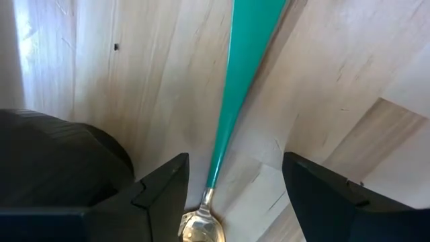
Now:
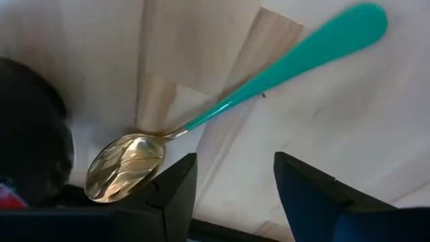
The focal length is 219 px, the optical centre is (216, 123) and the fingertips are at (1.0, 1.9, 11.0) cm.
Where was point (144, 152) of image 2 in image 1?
[198, 235]
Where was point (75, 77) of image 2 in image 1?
[154, 147]
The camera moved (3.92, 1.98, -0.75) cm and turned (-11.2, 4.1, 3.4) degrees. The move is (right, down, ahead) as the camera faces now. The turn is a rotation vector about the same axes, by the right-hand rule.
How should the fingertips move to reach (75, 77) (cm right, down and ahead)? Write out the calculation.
Same point in image 1: (154, 147)
Lens distortion: small
Corrected for the turn = (154, 147) rotated by (11.2, -4.1, -3.4) degrees = (137, 108)
Shift in x = 137 - 75 = 62 px
Pixels from centre = 137 - 216 = -79 px
Depth = (focal length * move right - pixels from centre * move ahead) / shift = (219 * 3.92 - (-79) * (-0.75)) / 62 = (858.48 - 59.25) / 62 = 799.23 / 62 = 12.9 cm
Right of the camera ~ -8.5 cm
Down from the camera ~ -2.7 cm
From the fingertips = (right, down, depth) - fingertips = (-8.5, -2.7, 12.9) - (1.0, 1.9, 11.0) = (-9.5, -4.6, 1.9) cm
Between the fingers? no
